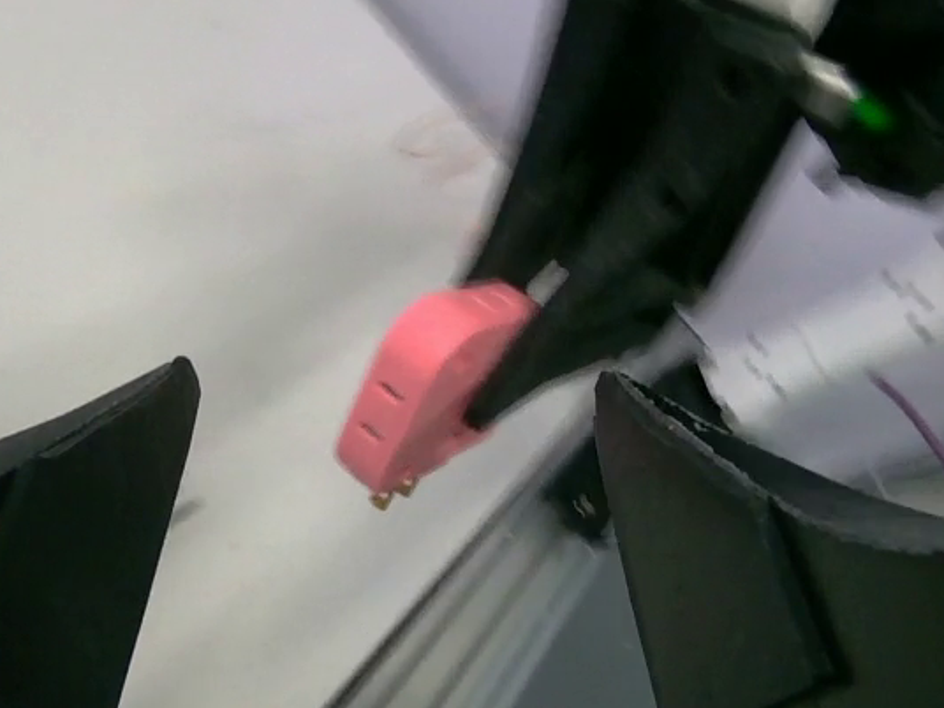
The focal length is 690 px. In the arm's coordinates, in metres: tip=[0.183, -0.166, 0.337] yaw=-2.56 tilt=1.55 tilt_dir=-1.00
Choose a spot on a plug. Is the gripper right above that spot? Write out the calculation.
Plug: pixel (428, 384)
Going straight down, the gripper lands at: (92, 649)
Error right in the image ≈ 0.016 m
Error up in the image ≈ 0.011 m
Image right, in the arm's axes = (cos(yaw), sin(yaw)) = (cos(-2.56), sin(-2.56)) = (-0.836, -0.549)
Image up, in the arm's axes = (-sin(yaw), cos(yaw)) = (0.549, -0.836)
Move = error right · image right + error up · image up = 0.016 · (-0.836, -0.549) + 0.011 · (0.549, -0.836) = (-0.007, -0.018) m
Goal = tip + move = (0.183, -0.166) + (-0.007, -0.018) = (0.176, -0.184) m
Length of the move = √((-0.007)² + (-0.018)²) = 0.019 m
Lined up (within 0.02 m)? 0.019 < 0.02, so yes
